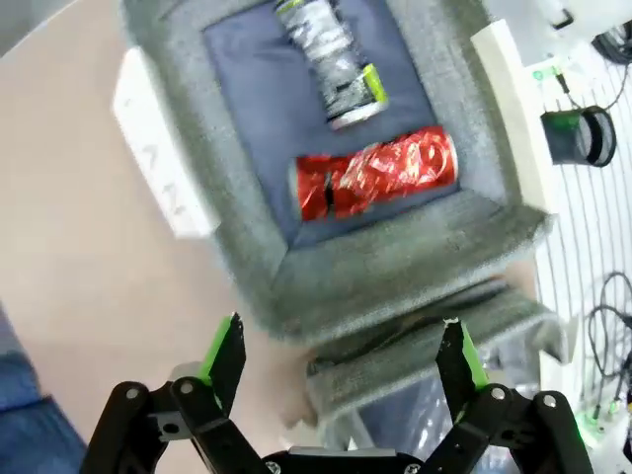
Q1. Tell me the distance from the viewpoint to the grey fabric basket at (415, 259). (Unit: inches) Round it.
A1. approx. 11 inches

Q2. Give me the depth of the dented red metal can at (375, 173). (Unit: inches) Round it.
A2. approx. 10 inches

Q3. Depth of the spot at (220, 175) from the viewer in inches? Round it.
A3. approx. 11 inches

Q4. In the actual world, the dented red metal can at (375, 173) is how far from the grey fabric basket at (415, 259) in inches? Round it.
A4. approx. 3 inches

Q5. From this vantage point, how far off is the spot at (337, 274) in inches? Round it.
A5. approx. 11 inches

Q6. So how far is the spot at (388, 413) from the spot at (220, 175) in inches? Round it.
A6. approx. 11 inches

Q7. i need the depth for the spot at (434, 44)
(Unit: inches) Round it.
A7. approx. 10 inches

Q8. what is the distance from camera to the spot at (388, 413) minus the distance to the spot at (325, 151)
(Unit: inches) Round it.
A8. approx. 2 inches

